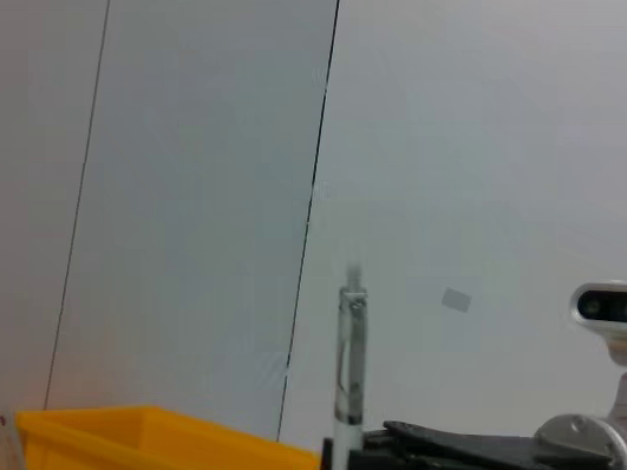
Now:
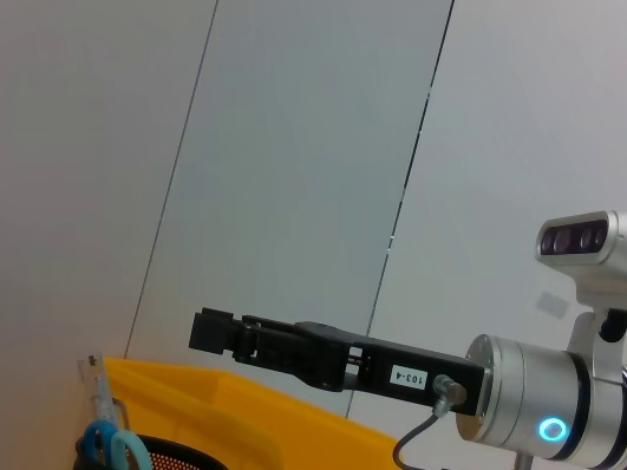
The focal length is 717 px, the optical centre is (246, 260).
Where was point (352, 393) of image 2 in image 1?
[281, 411]
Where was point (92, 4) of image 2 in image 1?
out of view
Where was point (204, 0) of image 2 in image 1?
[85, 47]
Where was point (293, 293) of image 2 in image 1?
[211, 319]
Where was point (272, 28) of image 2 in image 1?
[157, 67]
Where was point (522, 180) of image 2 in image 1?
[416, 185]
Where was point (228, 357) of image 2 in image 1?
[152, 391]
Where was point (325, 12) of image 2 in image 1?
[209, 45]
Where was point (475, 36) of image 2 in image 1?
[358, 52]
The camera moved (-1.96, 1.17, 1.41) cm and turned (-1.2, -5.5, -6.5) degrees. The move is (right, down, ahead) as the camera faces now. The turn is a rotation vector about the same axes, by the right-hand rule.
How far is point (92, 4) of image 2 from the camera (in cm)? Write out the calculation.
Match in image 1: out of view, so can't triangulate
Estimated depth ~ 48.3 cm
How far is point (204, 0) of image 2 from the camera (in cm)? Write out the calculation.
Match in image 1: (85, 47)
Lens distortion: small
Corrected for the turn = (85, 47) rotated by (1.2, 5.5, 6.5) degrees = (181, 21)
Shift in x = 181 - 204 = -23 px
Pixels from centre = 181 - 246 = -65 px
Depth = (focal length * move right - pixels from centre * move ahead) / shift = (717 * (-1.96) - (-65) * 1.41) / (-23) = (-1405.32 - (-91.65)) / (-23) = -1313.67 / (-23) = 57.1 cm
